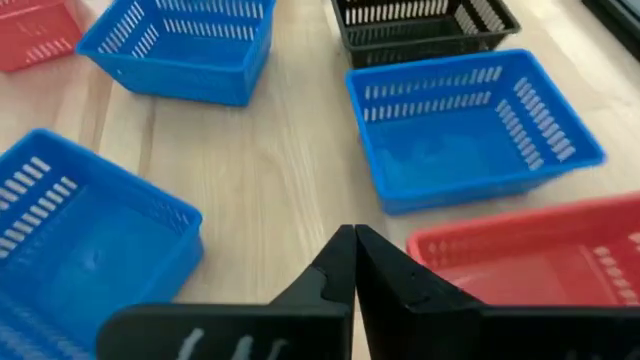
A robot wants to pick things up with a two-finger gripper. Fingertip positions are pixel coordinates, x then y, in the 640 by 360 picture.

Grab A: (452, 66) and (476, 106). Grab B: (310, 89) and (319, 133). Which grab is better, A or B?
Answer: A

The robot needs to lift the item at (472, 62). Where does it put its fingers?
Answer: [[359, 200], [405, 185]]

